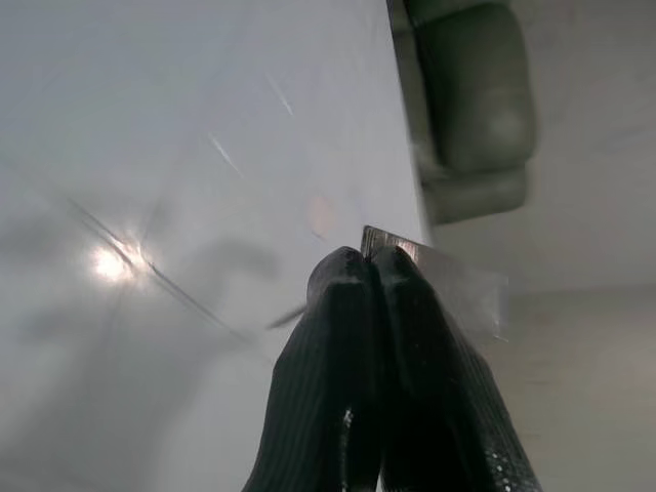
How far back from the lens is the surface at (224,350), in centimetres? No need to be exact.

27 cm

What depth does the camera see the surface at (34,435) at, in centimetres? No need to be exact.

17 cm

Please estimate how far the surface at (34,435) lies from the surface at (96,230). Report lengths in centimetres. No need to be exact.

9 cm

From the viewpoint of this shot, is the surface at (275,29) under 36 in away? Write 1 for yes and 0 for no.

1

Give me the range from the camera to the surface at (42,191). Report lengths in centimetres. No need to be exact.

19 cm

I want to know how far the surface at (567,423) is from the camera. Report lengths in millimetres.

845 mm

